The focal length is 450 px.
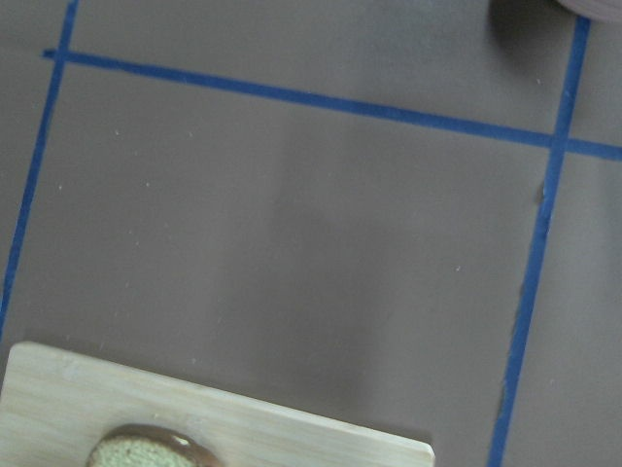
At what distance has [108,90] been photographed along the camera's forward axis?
37.1 cm

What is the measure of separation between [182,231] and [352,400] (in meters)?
0.186

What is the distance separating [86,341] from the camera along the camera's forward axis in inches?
14.45

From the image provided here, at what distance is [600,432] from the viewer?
31.3cm

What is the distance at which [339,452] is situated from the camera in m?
0.323

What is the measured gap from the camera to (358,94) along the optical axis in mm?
344

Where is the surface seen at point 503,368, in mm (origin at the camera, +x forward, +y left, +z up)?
(323, -138, -98)

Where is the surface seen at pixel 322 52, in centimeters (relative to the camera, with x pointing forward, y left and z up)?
(34.9, -0.8, 14.0)

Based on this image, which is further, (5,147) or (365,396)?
(5,147)

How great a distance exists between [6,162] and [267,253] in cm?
24.0

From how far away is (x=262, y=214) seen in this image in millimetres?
351

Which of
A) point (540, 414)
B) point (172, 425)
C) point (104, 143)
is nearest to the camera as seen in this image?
point (540, 414)

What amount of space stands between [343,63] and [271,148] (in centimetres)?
8.5

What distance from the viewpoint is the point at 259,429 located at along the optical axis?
0.331 metres

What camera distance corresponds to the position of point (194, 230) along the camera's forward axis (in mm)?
358

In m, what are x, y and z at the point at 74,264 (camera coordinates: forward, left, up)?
(0.371, 0.196, -0.026)

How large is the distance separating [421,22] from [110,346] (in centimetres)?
35.3

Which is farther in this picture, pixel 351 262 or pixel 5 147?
pixel 5 147

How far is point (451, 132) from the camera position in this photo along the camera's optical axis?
13.15 inches

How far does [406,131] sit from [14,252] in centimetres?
33.8

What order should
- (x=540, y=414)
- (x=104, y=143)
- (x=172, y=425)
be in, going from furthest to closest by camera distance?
(x=104, y=143) > (x=172, y=425) > (x=540, y=414)

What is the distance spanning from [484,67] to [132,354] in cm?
35.1
